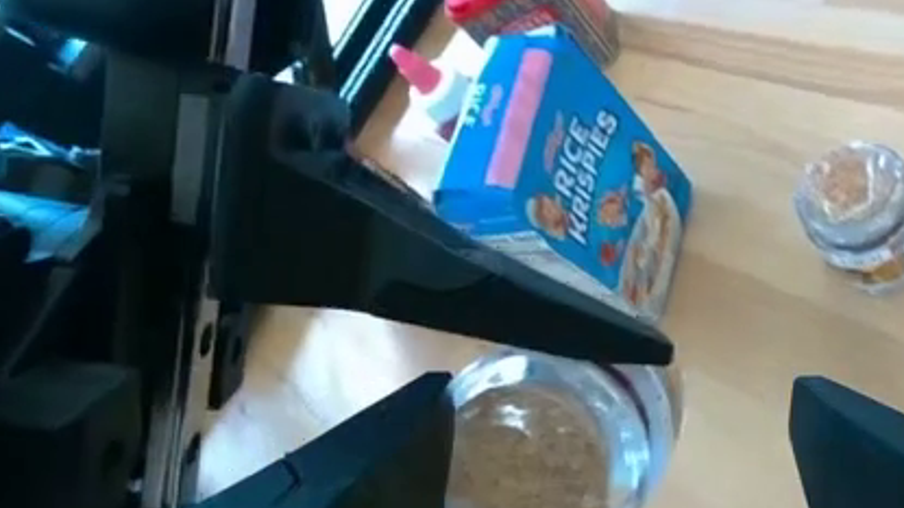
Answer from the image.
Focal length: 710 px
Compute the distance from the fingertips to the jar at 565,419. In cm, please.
0.9 cm
